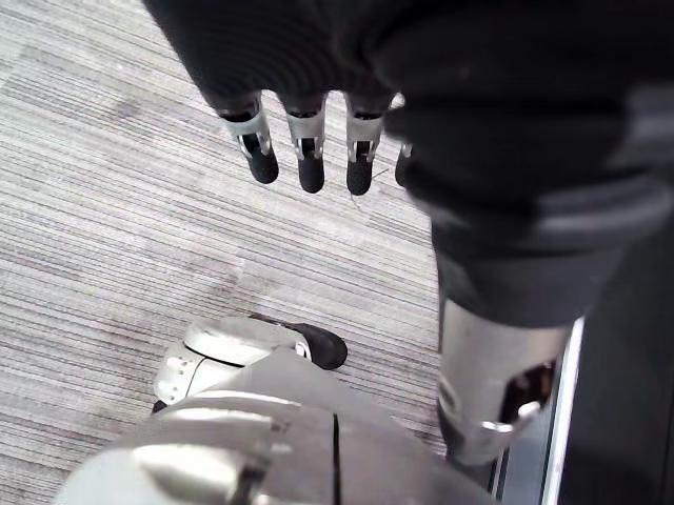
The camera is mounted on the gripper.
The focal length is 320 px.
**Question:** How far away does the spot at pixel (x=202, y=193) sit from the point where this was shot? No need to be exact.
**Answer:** Around 22 inches.

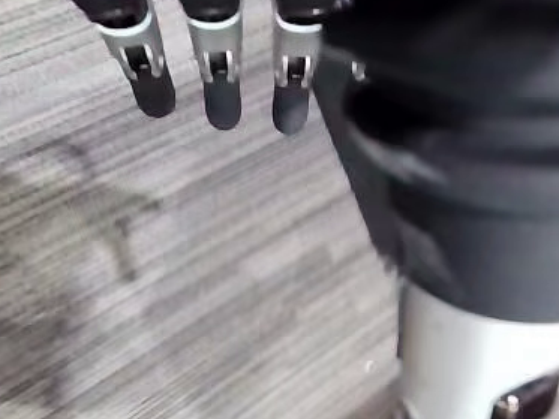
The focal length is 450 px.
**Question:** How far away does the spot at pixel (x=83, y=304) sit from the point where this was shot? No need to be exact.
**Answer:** Around 22 inches.

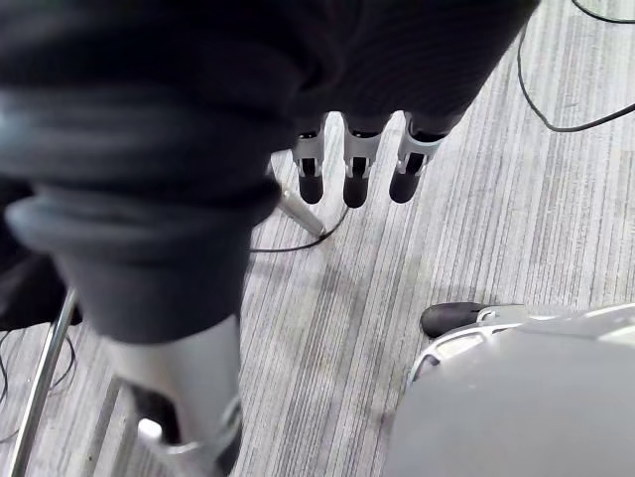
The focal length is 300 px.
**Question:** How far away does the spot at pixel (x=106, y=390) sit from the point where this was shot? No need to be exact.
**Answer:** Around 26 inches.

